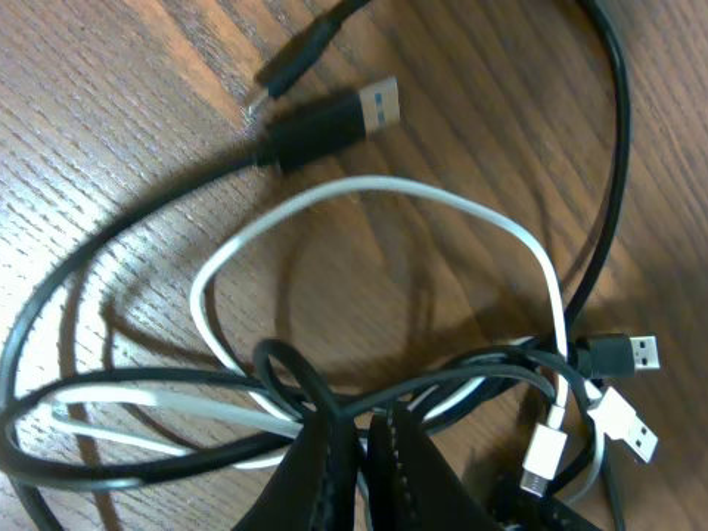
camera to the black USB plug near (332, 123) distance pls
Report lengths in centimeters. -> That's 14.1 centimeters.
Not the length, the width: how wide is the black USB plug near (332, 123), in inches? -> Best guess: 0.6 inches.
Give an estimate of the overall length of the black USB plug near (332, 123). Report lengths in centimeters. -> About 4.5 centimeters, I think.
